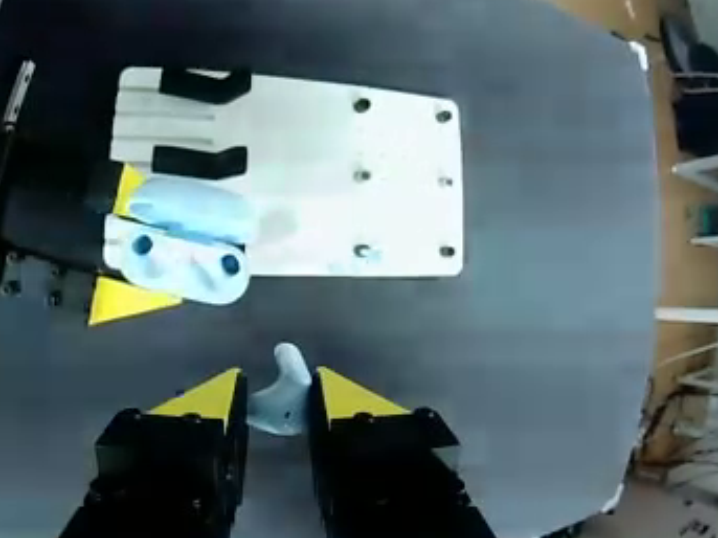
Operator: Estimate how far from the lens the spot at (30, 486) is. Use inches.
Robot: 11 in
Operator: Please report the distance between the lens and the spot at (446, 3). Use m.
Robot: 0.39 m
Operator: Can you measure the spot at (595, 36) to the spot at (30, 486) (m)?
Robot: 0.81 m
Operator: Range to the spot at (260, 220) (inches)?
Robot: 13 in
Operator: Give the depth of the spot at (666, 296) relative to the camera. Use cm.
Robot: 180 cm
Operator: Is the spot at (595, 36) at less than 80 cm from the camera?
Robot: yes
